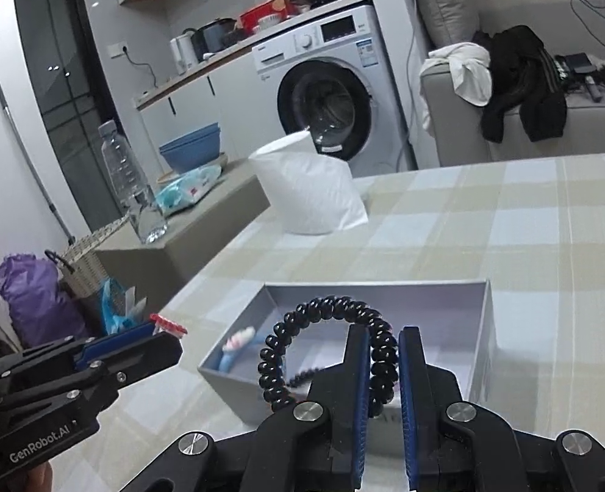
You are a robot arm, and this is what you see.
| front-most of the point at 412,302, the point at 121,77 | point at 412,302 |
| the point at 342,180 depth estimate (centimeters) | 51.0 |
| sensor-to-point at 538,287 distance (centimeters) | 26.2 |
| the point at 416,174 ↔ the point at 342,180 distance (centimeters) | 13.2 |
| farther target (the point at 321,340, the point at 416,174) | point at 416,174 |
| Euclidean distance the point at 406,21 to the point at 412,302 (centimeters) | 132.0 |
| camera-to-point at 406,21 distance (centimeters) | 118.4 |
